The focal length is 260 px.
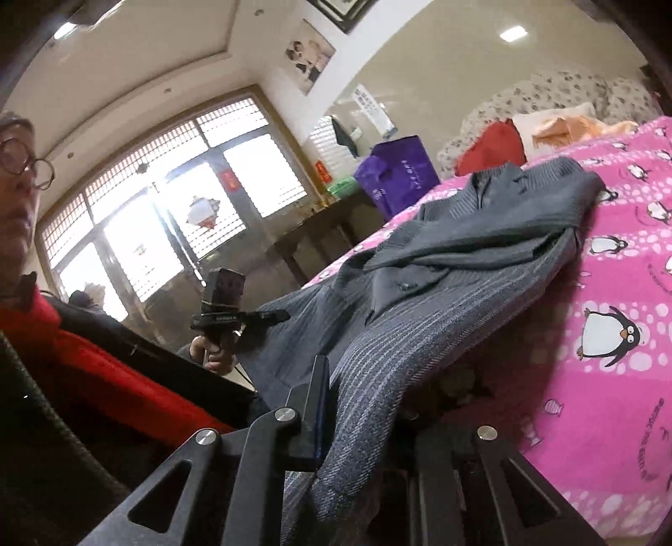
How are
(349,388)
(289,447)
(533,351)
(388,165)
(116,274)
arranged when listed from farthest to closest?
(116,274), (388,165), (533,351), (349,388), (289,447)

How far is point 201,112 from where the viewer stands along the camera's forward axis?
2127 mm

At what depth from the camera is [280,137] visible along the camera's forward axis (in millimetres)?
2574

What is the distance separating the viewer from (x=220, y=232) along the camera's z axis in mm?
2352

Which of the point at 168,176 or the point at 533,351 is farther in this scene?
the point at 168,176

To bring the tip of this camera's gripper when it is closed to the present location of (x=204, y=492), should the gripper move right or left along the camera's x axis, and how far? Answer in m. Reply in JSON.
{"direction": "left", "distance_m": 0.035}

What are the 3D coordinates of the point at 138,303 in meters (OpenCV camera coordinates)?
(-1.946, 0.087, 1.973)

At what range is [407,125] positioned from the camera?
4.985ft

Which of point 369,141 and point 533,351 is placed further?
point 369,141

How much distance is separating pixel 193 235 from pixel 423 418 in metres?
2.671

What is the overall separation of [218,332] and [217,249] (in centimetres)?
222.1

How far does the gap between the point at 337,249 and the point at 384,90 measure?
62.46 inches

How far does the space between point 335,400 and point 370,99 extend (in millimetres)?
2174

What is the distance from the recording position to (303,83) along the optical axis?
6.356 feet

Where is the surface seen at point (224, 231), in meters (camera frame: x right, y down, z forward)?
(-1.144, -0.635, 2.368)

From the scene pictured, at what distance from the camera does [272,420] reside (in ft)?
0.241

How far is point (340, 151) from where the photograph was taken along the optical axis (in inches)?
88.27

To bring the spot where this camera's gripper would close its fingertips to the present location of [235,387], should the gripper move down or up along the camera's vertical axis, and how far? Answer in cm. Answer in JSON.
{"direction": "down", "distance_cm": 9.9}

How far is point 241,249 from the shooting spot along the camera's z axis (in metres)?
2.442

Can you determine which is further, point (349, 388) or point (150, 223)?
point (150, 223)

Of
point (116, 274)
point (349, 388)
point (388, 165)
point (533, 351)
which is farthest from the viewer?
point (116, 274)

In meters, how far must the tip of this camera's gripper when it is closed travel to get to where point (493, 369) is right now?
0.105

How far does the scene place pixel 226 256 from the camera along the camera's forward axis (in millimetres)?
2379

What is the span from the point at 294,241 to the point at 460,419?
2.303 m

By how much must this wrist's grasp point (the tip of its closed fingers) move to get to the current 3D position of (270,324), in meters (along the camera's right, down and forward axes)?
(-0.099, 0.007, 0.238)

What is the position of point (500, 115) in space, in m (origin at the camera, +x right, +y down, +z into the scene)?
(0.731, -0.806, 0.778)

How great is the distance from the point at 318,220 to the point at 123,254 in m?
1.986
